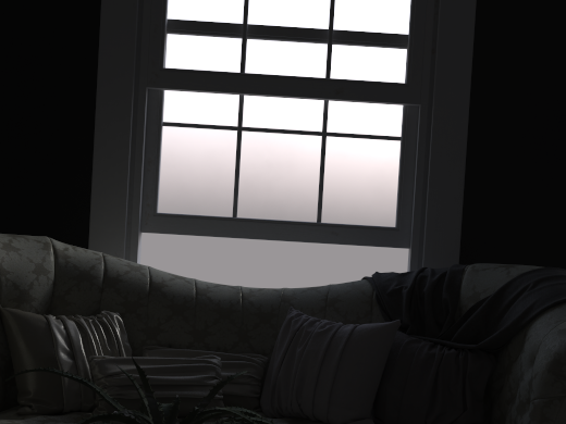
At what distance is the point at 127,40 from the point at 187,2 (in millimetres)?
356

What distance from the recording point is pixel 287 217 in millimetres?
4910

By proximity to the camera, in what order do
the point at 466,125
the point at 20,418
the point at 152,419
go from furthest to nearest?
the point at 466,125 > the point at 20,418 > the point at 152,419

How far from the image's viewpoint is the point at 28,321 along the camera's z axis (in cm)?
388

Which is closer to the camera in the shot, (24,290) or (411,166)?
(24,290)

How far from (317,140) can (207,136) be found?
56 cm

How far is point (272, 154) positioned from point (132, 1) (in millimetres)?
1013

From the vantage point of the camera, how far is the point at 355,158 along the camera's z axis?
4.92 m

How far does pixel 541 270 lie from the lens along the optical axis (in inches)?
154

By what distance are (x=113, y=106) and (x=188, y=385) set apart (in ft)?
5.45

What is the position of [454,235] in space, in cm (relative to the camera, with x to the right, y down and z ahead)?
(85, 12, 478)

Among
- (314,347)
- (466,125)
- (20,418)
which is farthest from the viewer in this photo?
(466,125)

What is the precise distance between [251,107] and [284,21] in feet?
1.49

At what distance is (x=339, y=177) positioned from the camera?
491cm

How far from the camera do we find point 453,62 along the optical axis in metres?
4.82

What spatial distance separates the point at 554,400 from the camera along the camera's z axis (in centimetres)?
323

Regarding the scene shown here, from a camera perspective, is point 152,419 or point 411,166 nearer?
point 152,419

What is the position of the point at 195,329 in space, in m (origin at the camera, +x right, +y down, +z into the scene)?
(-0.38, 0.52, 4.22)

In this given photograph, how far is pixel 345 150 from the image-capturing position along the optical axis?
4918 mm

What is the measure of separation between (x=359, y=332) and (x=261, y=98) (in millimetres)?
1537

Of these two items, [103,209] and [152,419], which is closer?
[152,419]

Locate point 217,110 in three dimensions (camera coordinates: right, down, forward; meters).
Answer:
(-0.33, -0.51, 4.93)

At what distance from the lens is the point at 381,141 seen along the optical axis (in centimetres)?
491
